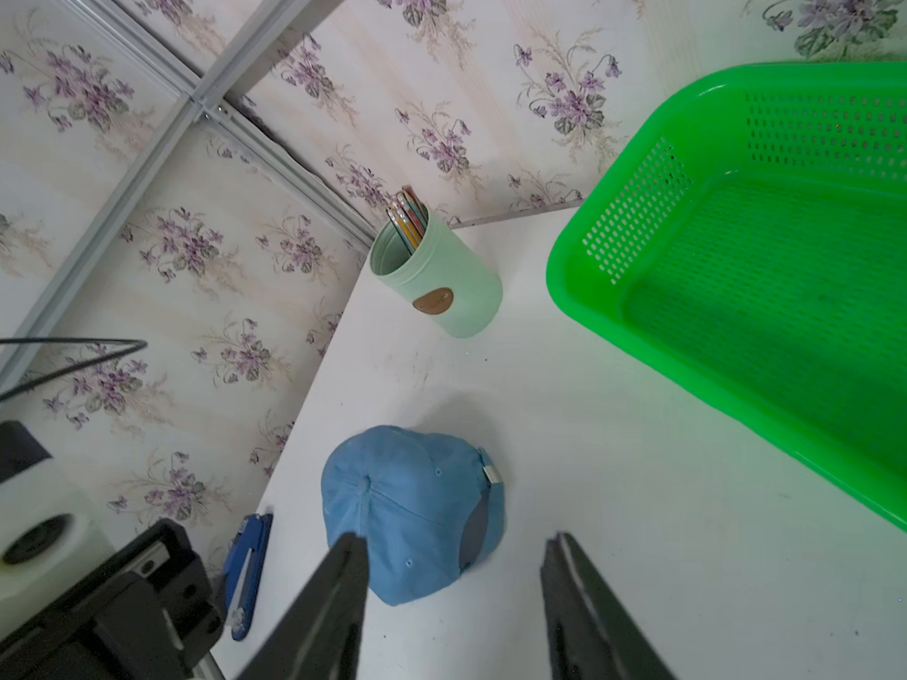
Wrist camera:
How far is the fingertip position from the blue cap?
1) 18 centimeters
2) 33 centimeters
2)

